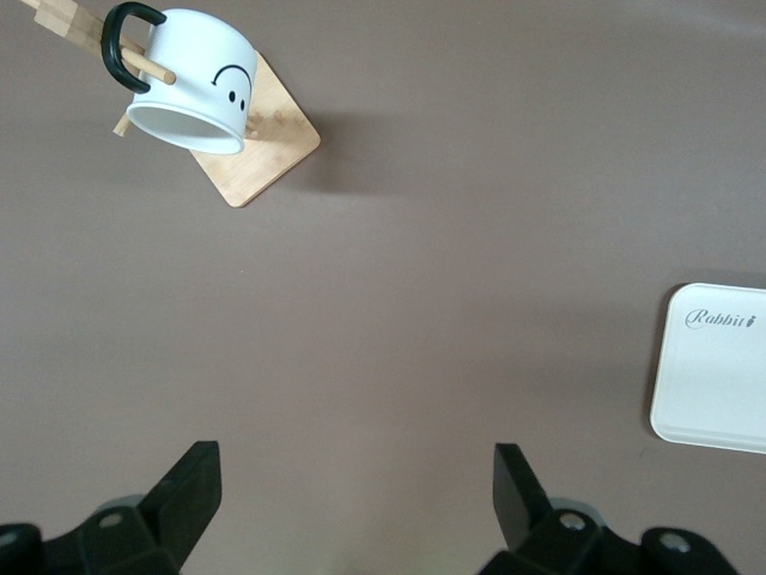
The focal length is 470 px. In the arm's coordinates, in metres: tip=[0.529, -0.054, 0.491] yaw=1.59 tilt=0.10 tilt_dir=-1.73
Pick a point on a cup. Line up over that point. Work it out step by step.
Cup: pixel (198, 114)
Going straight down, the gripper lands at: (413, 311)
Error right in the image ≈ -0.153 m
Error up in the image ≈ 0.189 m
Image right, in the arm's axes = (cos(yaw), sin(yaw)) = (cos(1.59), sin(1.59)) = (-0.019, 1.000)
Image up, in the arm's axes = (-sin(yaw), cos(yaw)) = (-1.000, -0.019)
Move = error right × image right + error up × image up = -0.153 × (-0.019, 1.000) + 0.189 × (-1.000, -0.019) = (-0.186, -0.157) m
Goal = tip + move = (0.529, -0.054) + (-0.186, -0.157) = (0.343, -0.211) m
Distance to move = √((-0.186)² + (-0.157)²) = 0.243 m
Lined up already (within 0.02 m)? 0.243 ≥ 0.02, so no
